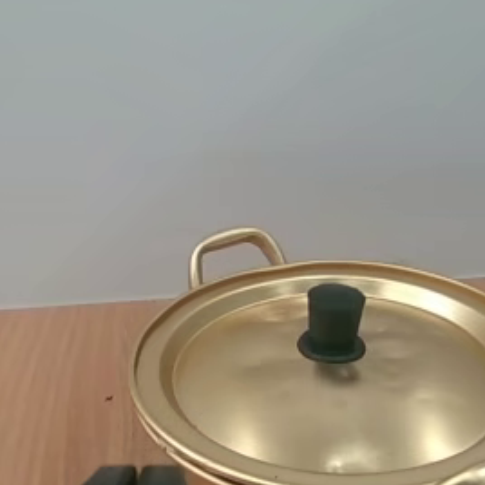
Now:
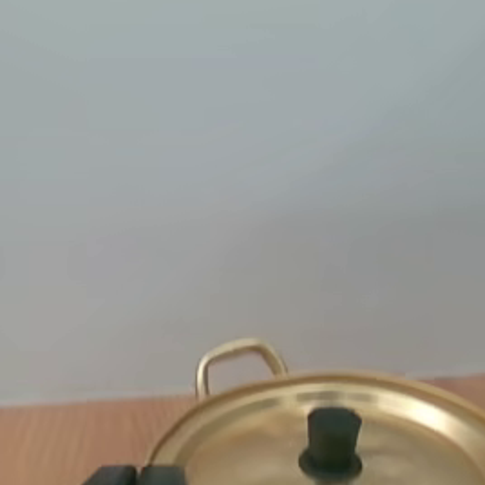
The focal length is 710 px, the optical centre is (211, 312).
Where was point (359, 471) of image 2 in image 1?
[362, 353]
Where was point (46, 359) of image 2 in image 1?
[33, 259]
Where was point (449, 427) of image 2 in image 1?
[458, 313]
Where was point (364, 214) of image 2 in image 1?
[369, 102]
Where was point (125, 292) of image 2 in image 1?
[115, 187]
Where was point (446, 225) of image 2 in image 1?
[455, 115]
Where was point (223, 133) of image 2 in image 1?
[218, 9]
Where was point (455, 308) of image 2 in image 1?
[462, 206]
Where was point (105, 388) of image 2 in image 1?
[96, 290]
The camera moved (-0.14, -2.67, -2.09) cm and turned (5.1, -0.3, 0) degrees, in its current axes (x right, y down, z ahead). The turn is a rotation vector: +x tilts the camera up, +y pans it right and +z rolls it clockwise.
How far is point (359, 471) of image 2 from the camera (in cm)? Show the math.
In image 1: (362, 353)
Lens distortion: small
Corrected for the turn = (362, 353) rotated by (-5.1, 0.3, 0) degrees = (367, 417)
Disparity in y = 417 - 471 = -54 px
Pixels from centre = 417 - 312 = 105 px
Depth = (focal length * move down - pixels from centre * move ahead) / disparity = (710 * (-2.67) - 105 * (-2.09)) / (-54) = (-1895.7 - (-219.45)) / (-54) = -1676.25 / (-54) = 31.0 cm
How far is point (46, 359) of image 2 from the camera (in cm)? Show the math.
In image 1: (33, 259)
Lens distortion: small
Corrected for the turn = (33, 259) rotated by (-5.1, 0.3, 0) degrees = (37, 322)
Disparity in y = 322 - 359 = -37 px
Pixels from centre = 322 - 312 = 10 px
Depth = (focal length * move down - pixels from centre * move ahead) / disparity = (710 * (-2.67) - 10 * (-2.09)) / (-37) = (-1895.7 - (-20.9)) / (-37) = -1874.8 / (-37) = 50.7 cm
